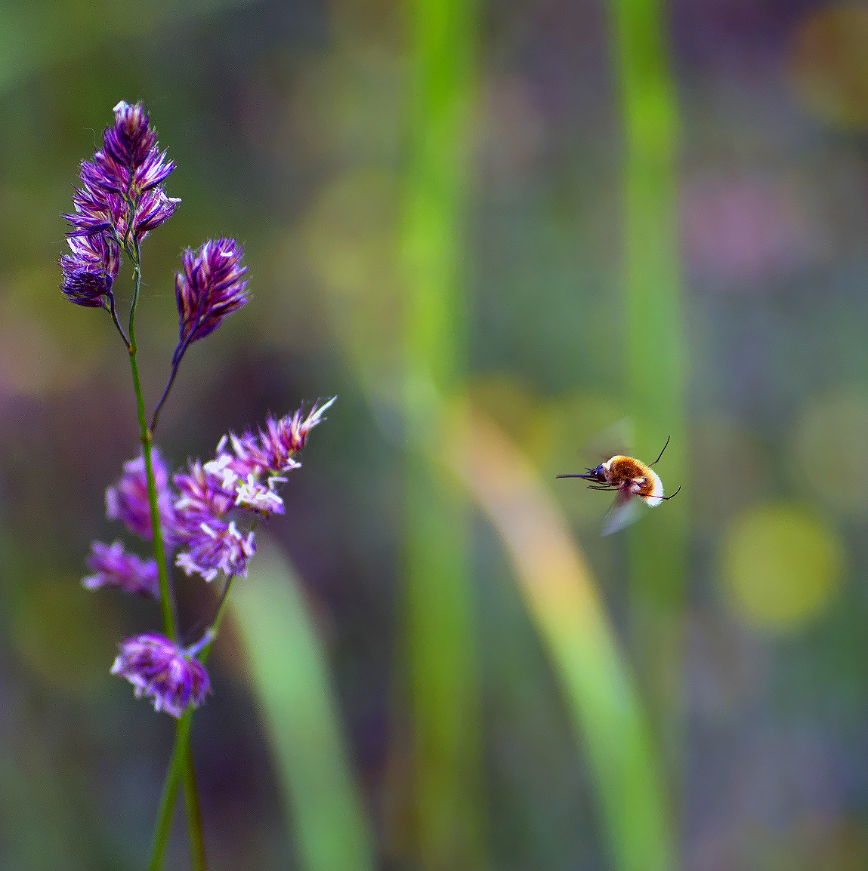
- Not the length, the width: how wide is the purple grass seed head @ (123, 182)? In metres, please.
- 0.012m
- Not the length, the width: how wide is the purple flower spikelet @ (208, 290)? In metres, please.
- 0.009m
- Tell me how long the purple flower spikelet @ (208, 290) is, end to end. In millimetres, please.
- 17mm
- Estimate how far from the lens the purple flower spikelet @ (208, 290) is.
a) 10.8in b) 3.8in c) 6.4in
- c
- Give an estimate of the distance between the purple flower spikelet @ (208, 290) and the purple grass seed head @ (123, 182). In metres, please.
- 0.017m
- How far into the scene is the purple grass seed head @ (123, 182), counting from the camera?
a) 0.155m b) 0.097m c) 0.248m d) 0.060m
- a
